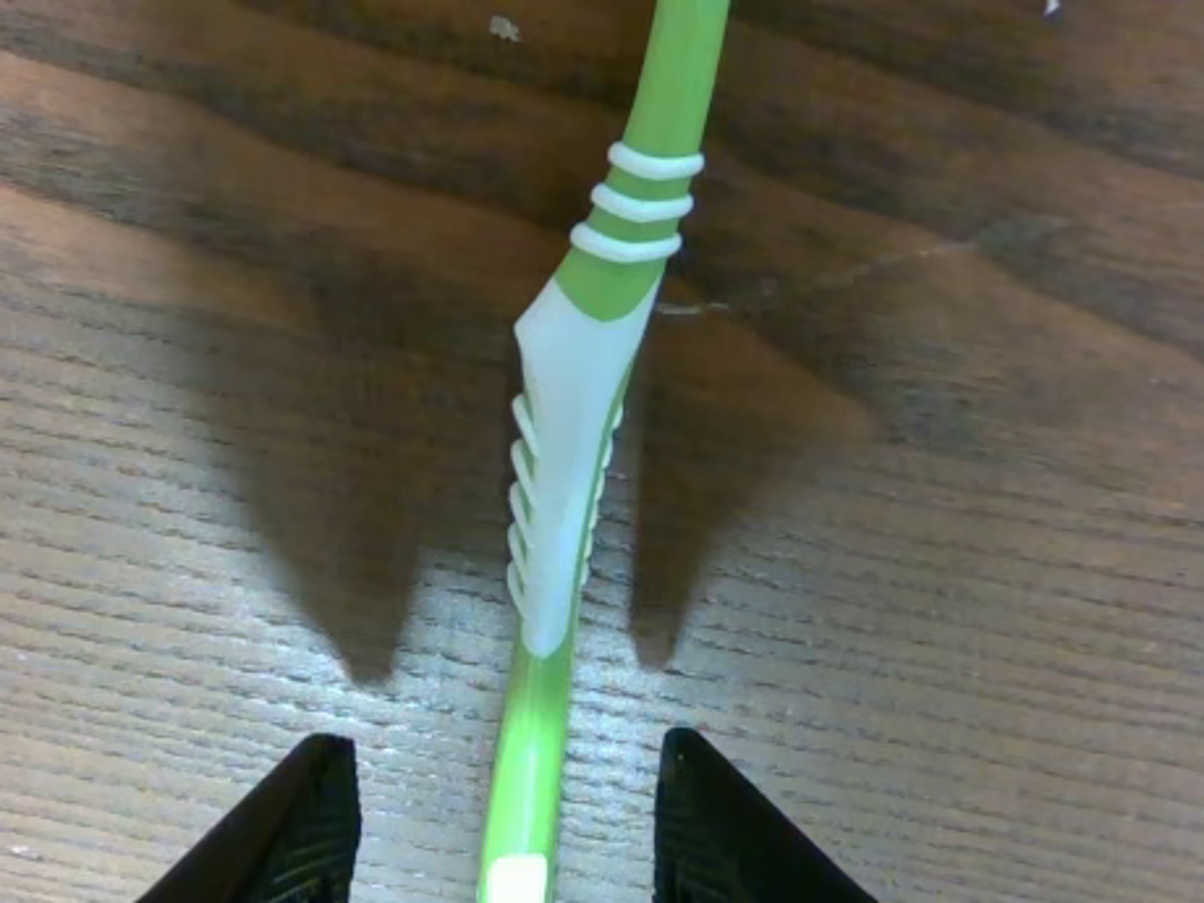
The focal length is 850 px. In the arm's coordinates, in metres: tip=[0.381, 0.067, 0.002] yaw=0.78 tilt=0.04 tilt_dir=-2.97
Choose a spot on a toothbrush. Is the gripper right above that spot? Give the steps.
Toothbrush: pixel (584, 318)
Going straight down, the gripper lands at: (478, 696)
Offset right in the image: about 0.009 m
Offset up in the image: about 0.052 m
Image right, in the arm's axes = (cos(yaw), sin(yaw)) = (cos(0.78), sin(0.78)) = (0.711, 0.703)
Image up, in the arm's axes = (-sin(yaw), cos(yaw)) = (-0.703, 0.711)
Move = offset right * image right + offset up * image up = 0.009 * (0.711, 0.703) + 0.052 * (-0.703, 0.711) = (-0.030, 0.043) m
New position = tip + move = (0.381, 0.067) + (-0.030, 0.043) = (0.351, 0.110) m
Length of the move = sqrt((-0.030)^2 + 0.043^2) = 0.052 m
Lined up (within 0.02 m)? 0.052 >= 0.02, so no
